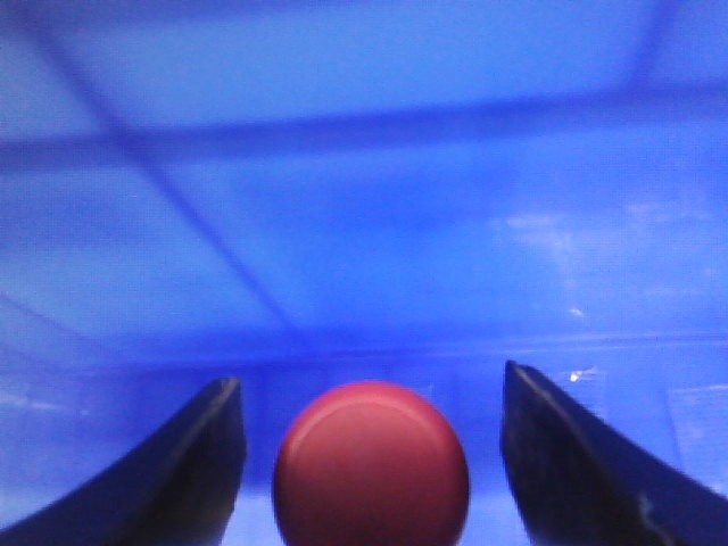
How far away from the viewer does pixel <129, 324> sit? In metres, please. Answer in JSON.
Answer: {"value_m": 0.138}
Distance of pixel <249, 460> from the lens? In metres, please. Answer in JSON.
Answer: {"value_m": 0.175}
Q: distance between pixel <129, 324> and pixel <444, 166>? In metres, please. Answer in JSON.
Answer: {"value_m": 0.095}
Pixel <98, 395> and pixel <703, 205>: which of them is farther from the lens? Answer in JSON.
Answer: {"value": "pixel <98, 395>"}
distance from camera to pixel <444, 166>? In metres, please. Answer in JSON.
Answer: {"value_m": 0.081}
